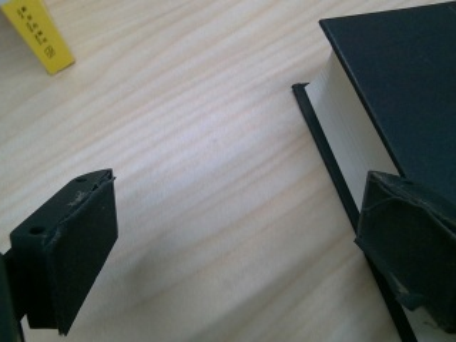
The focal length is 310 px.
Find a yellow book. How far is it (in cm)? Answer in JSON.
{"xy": [27, 14], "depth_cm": 12.4}
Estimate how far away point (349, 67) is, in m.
0.11
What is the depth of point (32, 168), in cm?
13.1
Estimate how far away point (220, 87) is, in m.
0.15
